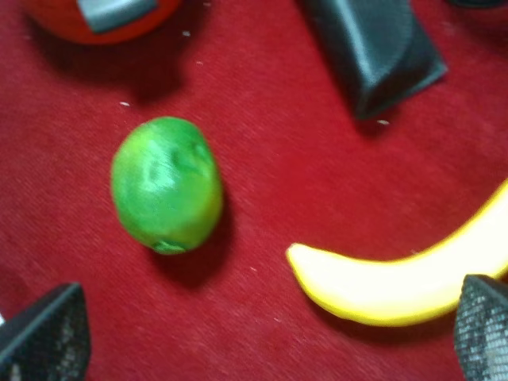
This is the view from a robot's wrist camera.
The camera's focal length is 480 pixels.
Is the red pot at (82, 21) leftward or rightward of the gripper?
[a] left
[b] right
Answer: a
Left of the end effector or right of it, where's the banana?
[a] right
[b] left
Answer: a
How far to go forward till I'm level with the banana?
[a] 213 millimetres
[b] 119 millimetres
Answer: b
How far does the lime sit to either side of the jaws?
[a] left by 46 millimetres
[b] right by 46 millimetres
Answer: a
